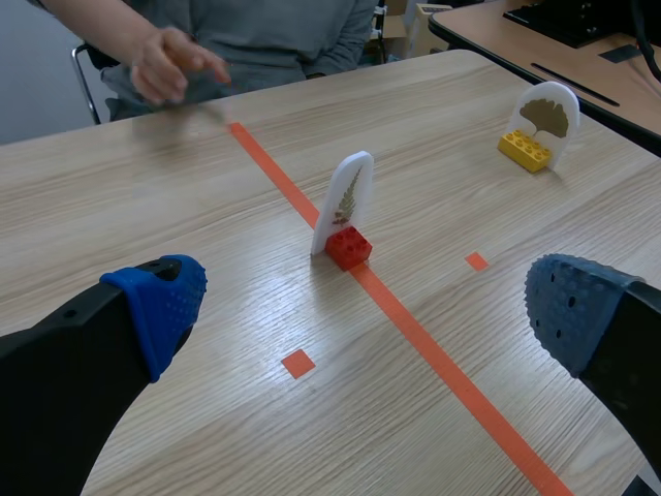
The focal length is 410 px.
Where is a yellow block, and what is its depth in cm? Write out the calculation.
Location: (517, 145)
Edge pixels: (503, 135), (546, 165)
Apparent size = √((546 − 503)² + (165 − 135)²) = 52 px
True size ≈ 6.7 cm
Distance from the camera = focal length × true size ÷ apparent size = 410 × 6.7 ÷ 52 = 52.8 cm
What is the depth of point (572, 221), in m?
0.47
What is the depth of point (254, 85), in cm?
62.9
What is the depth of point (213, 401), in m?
0.29
